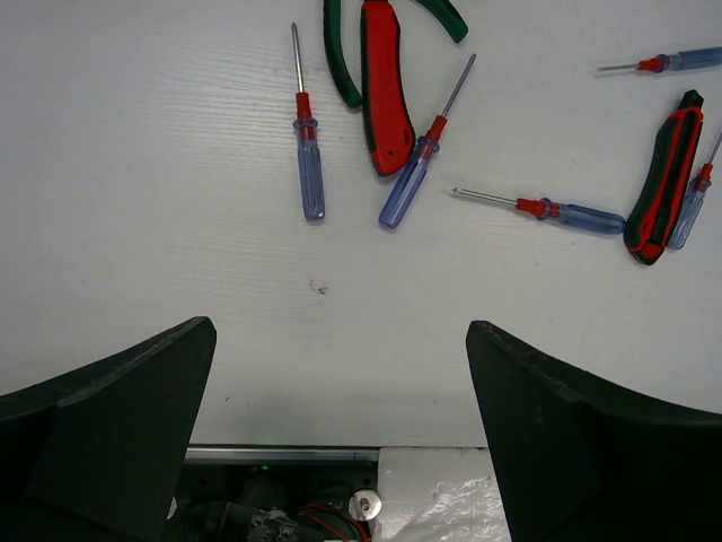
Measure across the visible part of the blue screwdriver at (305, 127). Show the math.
True size: about 16.0 cm
Opposite edges: (296, 25), (314, 222)
Size in the image = sqrt((314 - 296)^2 + (222 - 25)^2) = 198 px
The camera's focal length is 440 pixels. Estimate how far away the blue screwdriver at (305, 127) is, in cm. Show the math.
Distance from the camera = focal length * true size / size in the image = 440 * 16.0 / 198 = 35.6 cm
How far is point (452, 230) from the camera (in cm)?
38.4
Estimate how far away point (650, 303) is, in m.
0.410
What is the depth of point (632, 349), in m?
0.411
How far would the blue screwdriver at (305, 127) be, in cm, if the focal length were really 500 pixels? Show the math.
Distance from the camera = focal length * true size / size in the image = 500 * 16.0 / 198 = 40.4 cm
